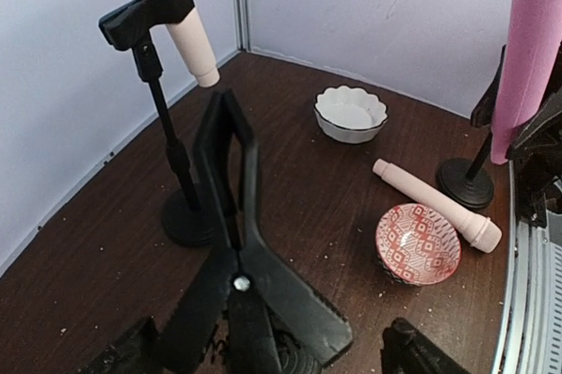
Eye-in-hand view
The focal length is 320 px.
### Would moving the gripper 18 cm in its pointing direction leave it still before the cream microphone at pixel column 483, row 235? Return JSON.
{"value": true}

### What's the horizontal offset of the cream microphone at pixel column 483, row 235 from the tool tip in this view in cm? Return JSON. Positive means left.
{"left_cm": -30.2}

